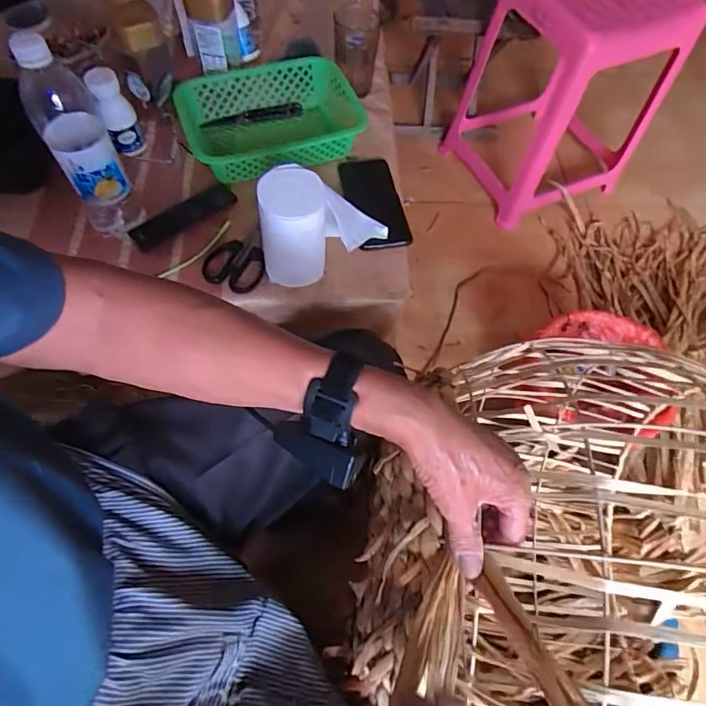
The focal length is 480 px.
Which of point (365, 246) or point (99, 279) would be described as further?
point (365, 246)

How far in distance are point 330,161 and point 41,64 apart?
374mm

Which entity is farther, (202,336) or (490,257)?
(490,257)

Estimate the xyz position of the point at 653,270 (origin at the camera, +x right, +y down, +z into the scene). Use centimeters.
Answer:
(73.5, -20.3, 116.6)

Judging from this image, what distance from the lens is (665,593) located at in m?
0.728

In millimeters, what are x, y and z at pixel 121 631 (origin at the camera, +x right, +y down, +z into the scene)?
(-179, 215, 368)

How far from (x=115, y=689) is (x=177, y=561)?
3.92 inches

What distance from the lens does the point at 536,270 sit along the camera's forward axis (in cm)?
116.2

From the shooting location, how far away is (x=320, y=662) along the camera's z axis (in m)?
0.463

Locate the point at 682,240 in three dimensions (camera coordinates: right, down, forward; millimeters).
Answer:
(841, -286, 1215)

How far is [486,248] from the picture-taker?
1186 mm

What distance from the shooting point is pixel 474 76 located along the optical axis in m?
1.151

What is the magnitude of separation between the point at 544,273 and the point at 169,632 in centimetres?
107.2

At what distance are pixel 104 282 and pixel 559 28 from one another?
100.4cm

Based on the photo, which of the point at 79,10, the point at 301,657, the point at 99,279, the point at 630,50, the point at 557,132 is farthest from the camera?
the point at 557,132

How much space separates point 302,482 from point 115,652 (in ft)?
0.763

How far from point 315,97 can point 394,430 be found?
63.3cm

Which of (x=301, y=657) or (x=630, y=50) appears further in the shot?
(x=630, y=50)

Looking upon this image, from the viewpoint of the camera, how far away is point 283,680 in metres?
0.444

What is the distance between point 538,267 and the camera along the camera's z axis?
1166mm

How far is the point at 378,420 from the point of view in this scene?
13.05 inches

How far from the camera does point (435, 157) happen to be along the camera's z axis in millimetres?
1346

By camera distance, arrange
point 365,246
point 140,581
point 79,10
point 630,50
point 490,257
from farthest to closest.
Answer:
1. point 490,257
2. point 630,50
3. point 79,10
4. point 365,246
5. point 140,581
